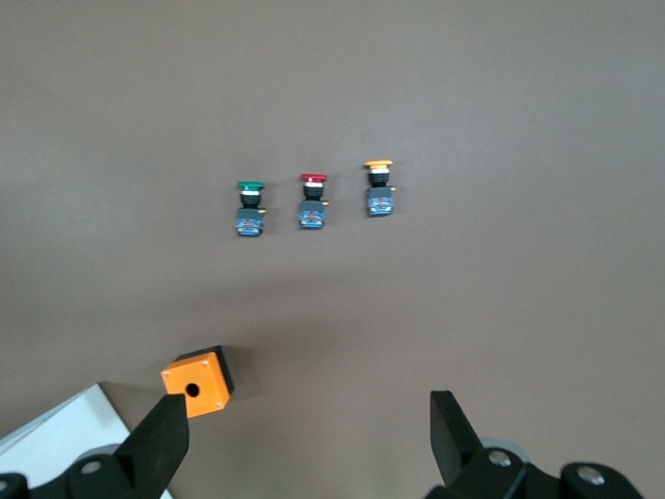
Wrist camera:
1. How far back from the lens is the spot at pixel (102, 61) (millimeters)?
605 mm
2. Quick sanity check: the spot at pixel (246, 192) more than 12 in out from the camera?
yes
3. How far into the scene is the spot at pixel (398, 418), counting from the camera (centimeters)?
65.9 cm
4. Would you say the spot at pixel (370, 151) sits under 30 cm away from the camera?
no
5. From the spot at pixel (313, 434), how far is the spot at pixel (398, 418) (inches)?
5.5 in
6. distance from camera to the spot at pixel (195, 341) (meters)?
0.653 m
